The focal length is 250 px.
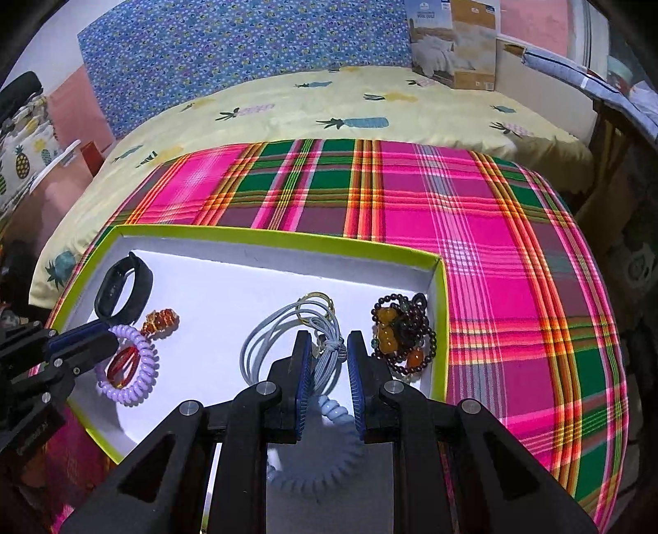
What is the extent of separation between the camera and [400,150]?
0.826 ft

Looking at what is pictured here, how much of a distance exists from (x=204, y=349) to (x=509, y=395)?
0.178 m

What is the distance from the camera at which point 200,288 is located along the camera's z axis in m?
0.161

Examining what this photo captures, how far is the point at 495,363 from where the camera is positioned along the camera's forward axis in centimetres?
11.4

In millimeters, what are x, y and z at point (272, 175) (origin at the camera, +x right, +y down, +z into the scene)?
(-56, -103, 242)

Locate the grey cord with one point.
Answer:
(284, 333)

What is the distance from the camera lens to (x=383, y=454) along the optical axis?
0.310 feet

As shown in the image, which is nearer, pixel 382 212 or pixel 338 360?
pixel 338 360

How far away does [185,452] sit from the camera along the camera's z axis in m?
0.047

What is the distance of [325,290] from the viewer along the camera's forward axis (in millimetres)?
151

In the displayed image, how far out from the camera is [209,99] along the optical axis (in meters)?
0.864

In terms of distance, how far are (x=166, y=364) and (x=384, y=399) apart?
132 mm

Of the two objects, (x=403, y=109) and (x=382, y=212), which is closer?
(x=382, y=212)

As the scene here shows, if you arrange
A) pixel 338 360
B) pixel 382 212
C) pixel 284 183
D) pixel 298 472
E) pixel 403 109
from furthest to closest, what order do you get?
pixel 403 109, pixel 284 183, pixel 382 212, pixel 338 360, pixel 298 472

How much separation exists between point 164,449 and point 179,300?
4.96 inches

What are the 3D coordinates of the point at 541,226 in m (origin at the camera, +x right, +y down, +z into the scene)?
(0.199, -0.046, 0.169)

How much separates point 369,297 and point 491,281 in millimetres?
87

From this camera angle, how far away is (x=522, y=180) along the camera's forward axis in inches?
8.26
